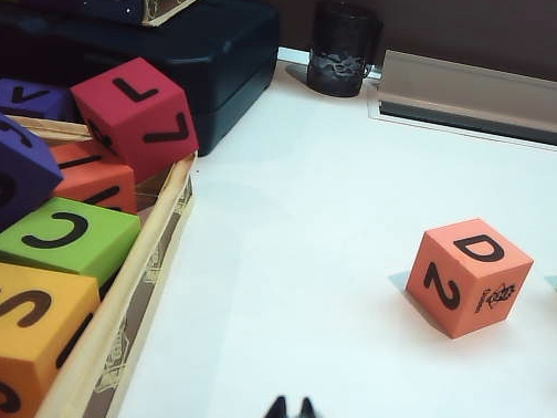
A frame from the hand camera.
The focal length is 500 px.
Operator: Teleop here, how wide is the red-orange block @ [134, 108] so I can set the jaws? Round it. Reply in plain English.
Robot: Best guess: 6 cm.
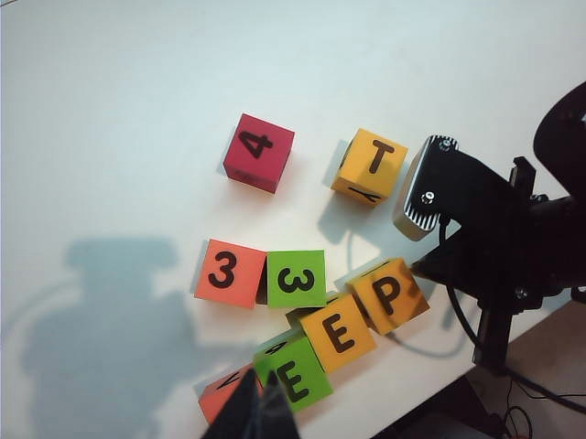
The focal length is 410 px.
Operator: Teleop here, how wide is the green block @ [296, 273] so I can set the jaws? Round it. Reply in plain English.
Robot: Best guess: 5 cm.
